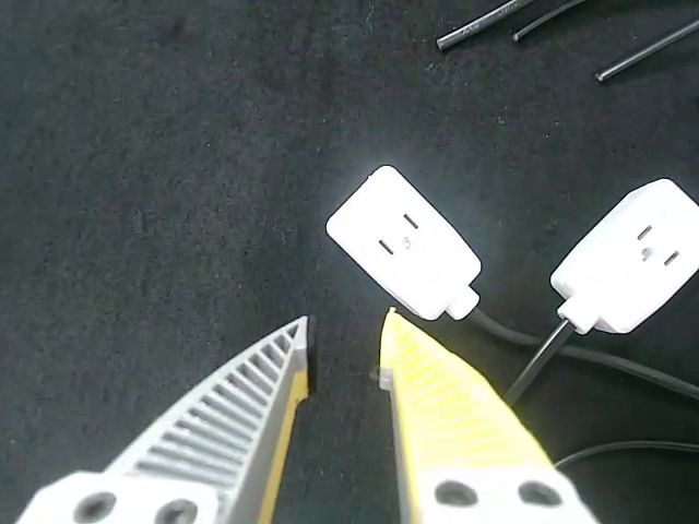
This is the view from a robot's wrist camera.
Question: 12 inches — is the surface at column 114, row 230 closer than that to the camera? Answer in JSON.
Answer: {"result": true}

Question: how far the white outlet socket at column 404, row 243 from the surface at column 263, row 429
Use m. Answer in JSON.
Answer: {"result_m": 0.088}

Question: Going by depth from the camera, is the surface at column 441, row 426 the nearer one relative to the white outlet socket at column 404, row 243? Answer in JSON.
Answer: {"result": true}

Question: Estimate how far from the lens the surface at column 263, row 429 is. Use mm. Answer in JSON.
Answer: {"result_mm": 90}

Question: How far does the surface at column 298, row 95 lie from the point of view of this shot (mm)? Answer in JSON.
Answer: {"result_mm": 188}

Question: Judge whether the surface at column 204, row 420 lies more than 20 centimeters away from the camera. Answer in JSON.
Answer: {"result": false}

